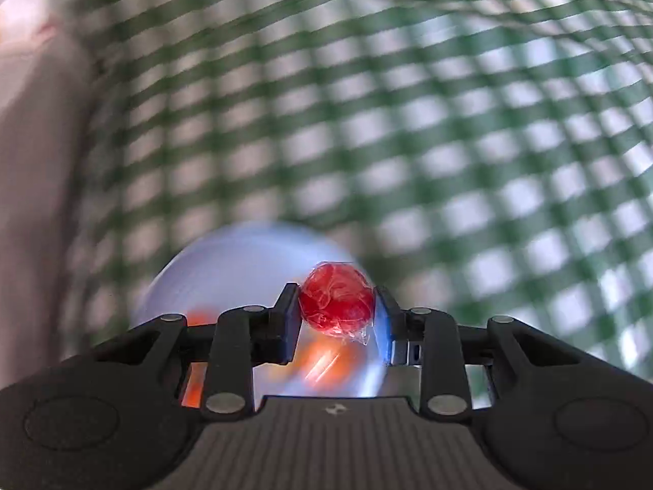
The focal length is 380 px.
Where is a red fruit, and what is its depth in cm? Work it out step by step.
Position in the image: (337, 299)
Edges: (336, 262), (336, 335)
Span in the image = 335 - 262 = 73 px
Physical span ≈ 2.7 cm
Depth = focal length * physical span / span in the image = 380 * 2.7 / 73 = 14.1 cm
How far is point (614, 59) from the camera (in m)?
0.364
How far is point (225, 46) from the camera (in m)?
0.430
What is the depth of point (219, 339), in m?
0.083
